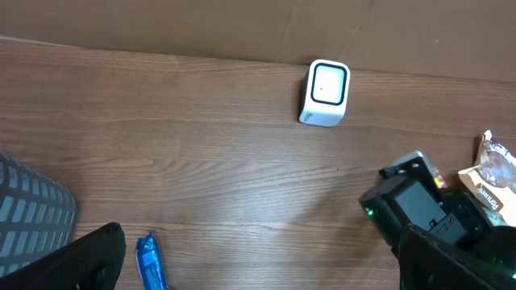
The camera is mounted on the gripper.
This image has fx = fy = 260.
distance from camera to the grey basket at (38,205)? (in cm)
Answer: 33.2 cm.
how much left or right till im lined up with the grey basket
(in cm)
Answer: Left by 28.4 cm.
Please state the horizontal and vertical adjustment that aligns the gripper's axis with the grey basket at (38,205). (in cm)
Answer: Left by 28.4 cm and down by 14.2 cm.
